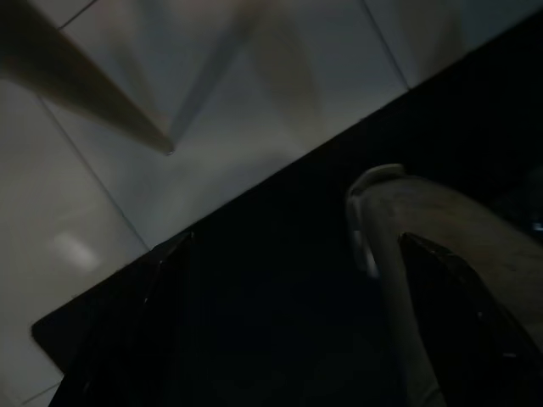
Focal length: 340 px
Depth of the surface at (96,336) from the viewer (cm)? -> Estimated at 7 centimetres.
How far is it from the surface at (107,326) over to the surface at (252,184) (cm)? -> Around 40 centimetres, point to point.
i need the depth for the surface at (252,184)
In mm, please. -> It's roughly 463 millimetres from the lens.
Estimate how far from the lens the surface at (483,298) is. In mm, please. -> That's 74 millimetres.
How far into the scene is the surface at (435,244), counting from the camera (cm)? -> 10 centimetres.
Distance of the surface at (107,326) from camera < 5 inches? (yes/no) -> Yes.
